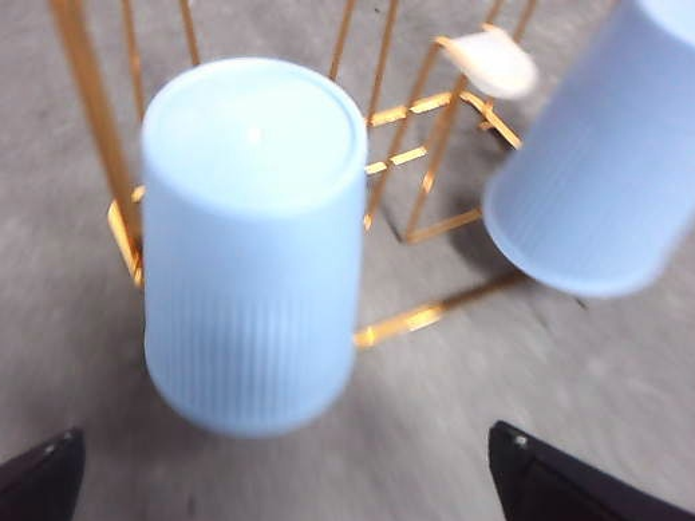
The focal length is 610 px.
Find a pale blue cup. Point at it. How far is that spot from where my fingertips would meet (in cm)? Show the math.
Where the fingertips would meet: pixel (288, 445), depth ~ 13.3 cm
Pale blue cup: pixel (256, 143), depth ~ 15.2 cm
Ahead = object depth - fingertip depth = 15.2 - 13.3 = 1.9 cm
Right of the fingertips ~ -0.8 cm
Down from the fingertips ~ -7.2 cm
Total distance = sqrt(ahead**2 + right**2 + down**2) = sqrt(1.9**2 + (-0.8)**2 + (-7.2)**2) = 7.5 cm
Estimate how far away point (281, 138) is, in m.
0.154
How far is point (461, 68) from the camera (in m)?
0.182
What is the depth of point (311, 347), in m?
0.192
